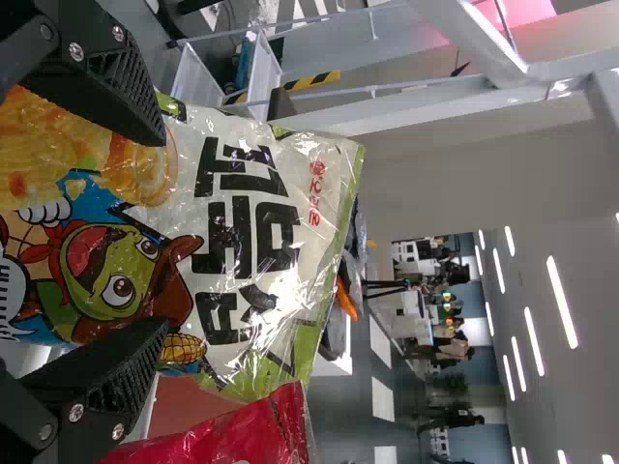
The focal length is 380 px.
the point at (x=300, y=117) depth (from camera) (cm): 24.6
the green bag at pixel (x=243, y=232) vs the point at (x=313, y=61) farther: point at (x=313, y=61)
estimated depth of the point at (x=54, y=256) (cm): 16.3
